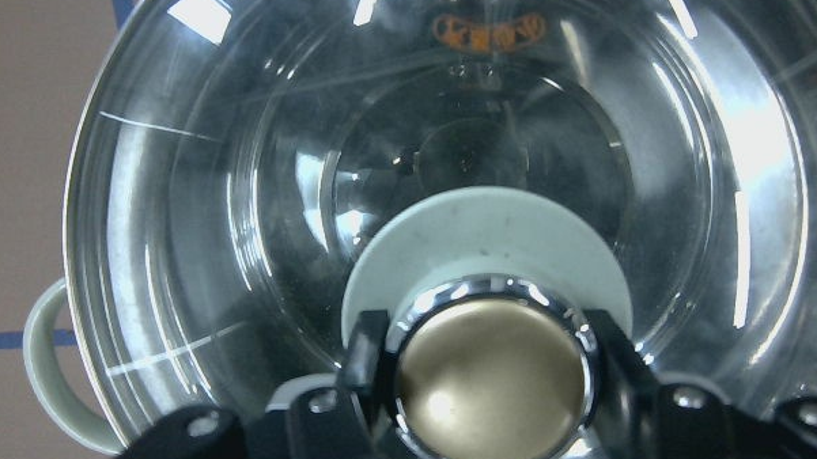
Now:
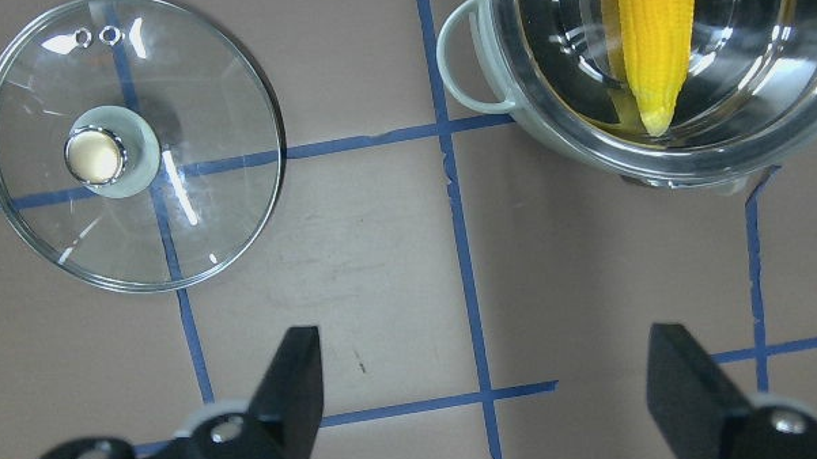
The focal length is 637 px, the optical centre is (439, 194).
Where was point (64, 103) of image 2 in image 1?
out of view
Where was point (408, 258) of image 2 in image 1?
out of view
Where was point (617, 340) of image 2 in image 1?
out of view
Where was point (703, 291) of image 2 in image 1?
out of view
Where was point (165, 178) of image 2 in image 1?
out of view
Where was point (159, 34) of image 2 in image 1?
out of view
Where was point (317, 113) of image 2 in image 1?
out of view
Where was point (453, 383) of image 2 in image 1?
out of view
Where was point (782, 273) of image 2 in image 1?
out of view
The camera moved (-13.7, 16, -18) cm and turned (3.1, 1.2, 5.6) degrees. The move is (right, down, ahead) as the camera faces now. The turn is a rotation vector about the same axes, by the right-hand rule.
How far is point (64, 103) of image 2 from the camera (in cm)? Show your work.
Match in image 1: out of view, so can't triangulate
Depth: about 50.7 cm
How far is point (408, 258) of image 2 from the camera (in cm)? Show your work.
Match in image 1: out of view, so can't triangulate
Depth: about 53.3 cm
